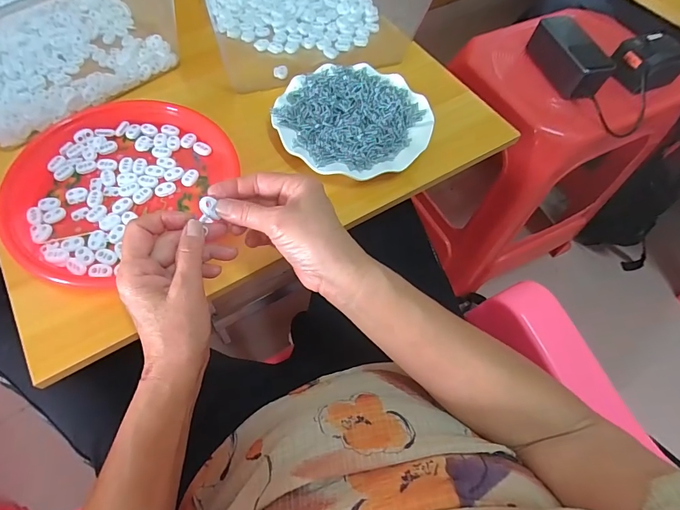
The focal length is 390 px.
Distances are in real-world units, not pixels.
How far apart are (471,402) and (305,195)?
0.673ft

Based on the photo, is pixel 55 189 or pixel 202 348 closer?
pixel 202 348

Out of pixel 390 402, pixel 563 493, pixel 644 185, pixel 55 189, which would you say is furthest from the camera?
pixel 644 185

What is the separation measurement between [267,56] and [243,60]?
35mm

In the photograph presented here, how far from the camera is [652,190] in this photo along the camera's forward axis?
34.83 inches

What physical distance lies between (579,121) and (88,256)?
0.666 metres

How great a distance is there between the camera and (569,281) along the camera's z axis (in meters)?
1.022

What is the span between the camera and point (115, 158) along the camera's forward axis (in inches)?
16.91

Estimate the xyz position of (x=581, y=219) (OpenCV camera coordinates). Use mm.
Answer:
(506, -76, 889)

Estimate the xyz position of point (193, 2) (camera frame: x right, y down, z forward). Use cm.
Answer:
(-17.6, -30.2, 45.7)

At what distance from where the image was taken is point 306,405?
33.6 cm

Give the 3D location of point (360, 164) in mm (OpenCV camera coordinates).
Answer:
(21, -101, 448)

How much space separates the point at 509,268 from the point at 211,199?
3.080 feet

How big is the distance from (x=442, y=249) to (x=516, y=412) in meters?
0.566

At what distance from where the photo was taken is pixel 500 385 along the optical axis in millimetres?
306

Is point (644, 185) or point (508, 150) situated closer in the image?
point (508, 150)

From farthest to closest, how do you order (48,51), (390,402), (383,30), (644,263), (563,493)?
(644,263) > (383,30) > (48,51) > (390,402) > (563,493)

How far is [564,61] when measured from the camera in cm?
59.6

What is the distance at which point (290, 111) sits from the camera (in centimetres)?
46.8

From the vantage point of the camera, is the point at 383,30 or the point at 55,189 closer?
the point at 55,189

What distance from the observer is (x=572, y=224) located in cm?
90.4

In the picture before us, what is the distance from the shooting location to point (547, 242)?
1.008 meters

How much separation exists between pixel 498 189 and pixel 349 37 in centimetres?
34.4
